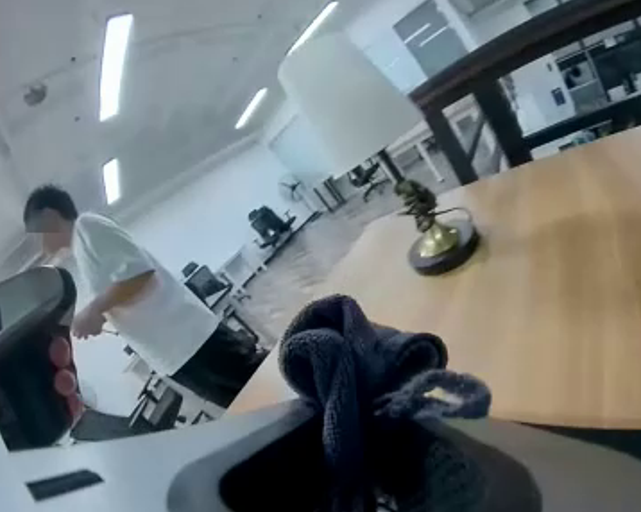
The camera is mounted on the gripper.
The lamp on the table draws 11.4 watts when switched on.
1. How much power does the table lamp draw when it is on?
11.4 watts
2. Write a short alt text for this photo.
A gripper holding a dark knitted item next to a wooden table with a lamp in an office.
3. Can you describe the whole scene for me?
A gripper holds a dark knitted cloth beside a light wooden table with a lamp on it. Behind it is a bright, white-walled office with desks, office chairs and long ceiling lights. A person in a white T-shirt stands on the left.
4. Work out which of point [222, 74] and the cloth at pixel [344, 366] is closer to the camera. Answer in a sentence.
In this photo, of point [222, 74] and the cloth at pixel [344, 366], the one closer to the camera is the cloth at pixel [344, 366].
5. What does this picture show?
It shows a tilted close-up view of a dark knitted item in a gripper, with a table lamp and a person in a white T-shirt in an office beyond.
